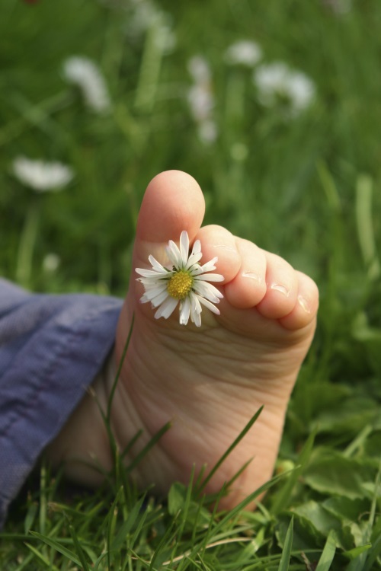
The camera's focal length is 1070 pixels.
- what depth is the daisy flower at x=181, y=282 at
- 32.6 centimeters
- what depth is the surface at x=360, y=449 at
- 39.0 centimeters
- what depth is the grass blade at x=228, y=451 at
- 34.2 centimeters
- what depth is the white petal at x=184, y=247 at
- 32.4 centimeters
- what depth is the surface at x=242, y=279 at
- 32.8 centimeters
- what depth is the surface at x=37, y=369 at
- 38.4 centimeters
